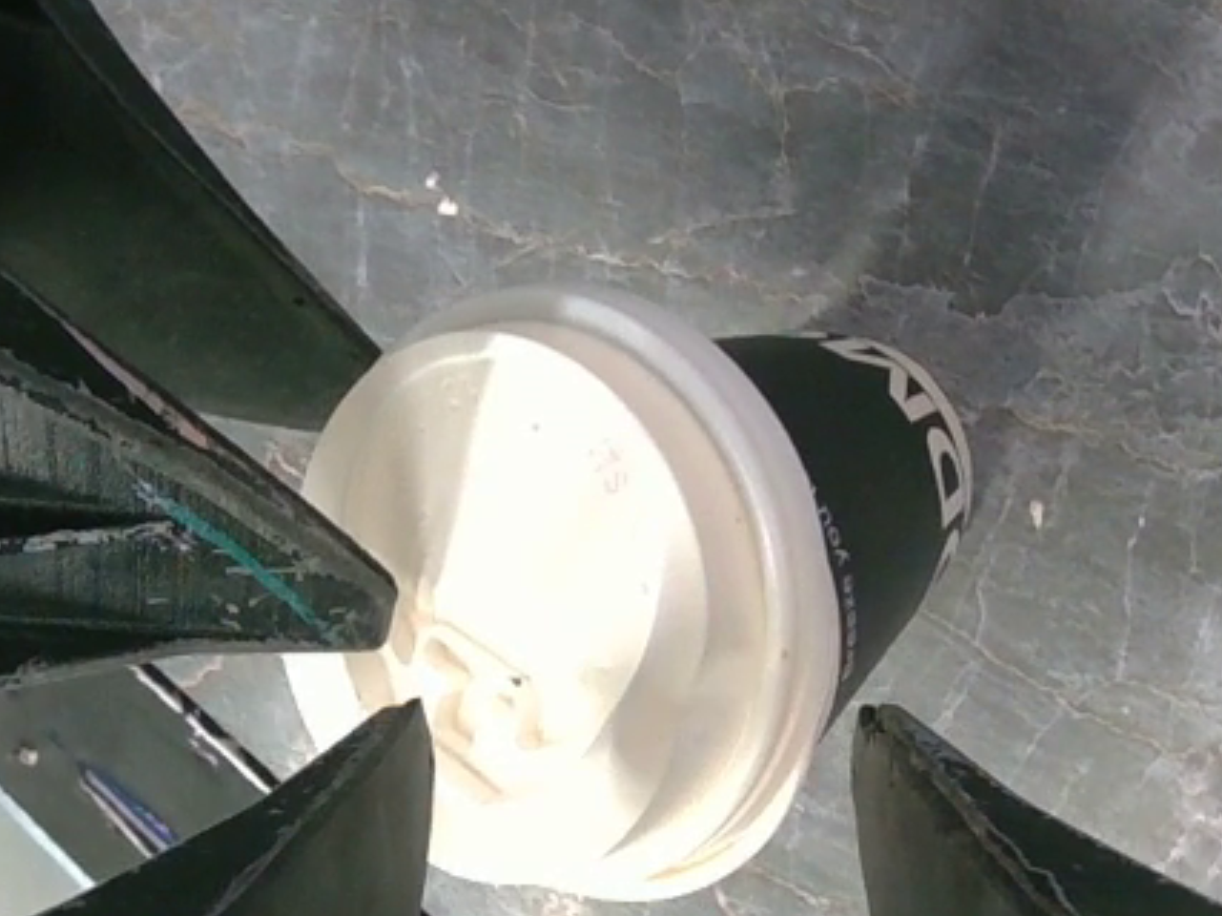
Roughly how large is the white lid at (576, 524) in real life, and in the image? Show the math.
Physical size ≈ 8.3 cm
Edges: (541, 881), (599, 292)
Size in the image = √((599 - 541)² + (881 - 292)²) = 592 px
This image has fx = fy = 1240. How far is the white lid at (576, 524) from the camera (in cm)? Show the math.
Depth = focal length × physical size / size in the image = 1240 × 8.3 / 592 = 17.4 cm
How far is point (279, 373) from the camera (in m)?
0.205
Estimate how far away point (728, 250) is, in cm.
27.2
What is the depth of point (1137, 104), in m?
0.221
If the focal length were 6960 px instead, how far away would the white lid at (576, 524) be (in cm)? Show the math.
Depth = focal length × physical size / size in the image = 6960 × 8.3 / 592 = 97.6 cm
